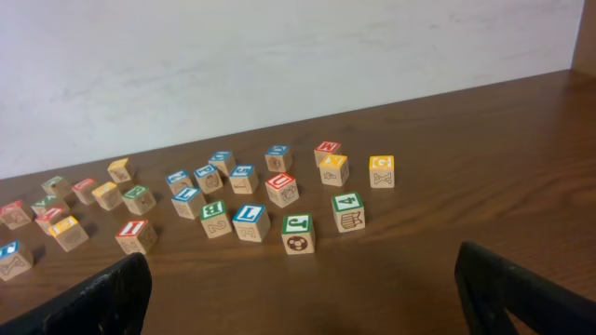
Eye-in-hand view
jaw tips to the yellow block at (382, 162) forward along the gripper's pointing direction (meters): 0.28
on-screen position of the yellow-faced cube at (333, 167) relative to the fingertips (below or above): above
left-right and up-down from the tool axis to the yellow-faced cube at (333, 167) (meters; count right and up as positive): (0.05, -0.10)
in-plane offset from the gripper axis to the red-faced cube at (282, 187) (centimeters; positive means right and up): (-2, -11)
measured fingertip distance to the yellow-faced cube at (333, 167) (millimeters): 308
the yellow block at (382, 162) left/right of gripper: right
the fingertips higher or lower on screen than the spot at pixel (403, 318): higher
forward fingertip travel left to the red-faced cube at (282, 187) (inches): 10
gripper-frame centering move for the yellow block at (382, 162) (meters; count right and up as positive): (0.11, -0.08)
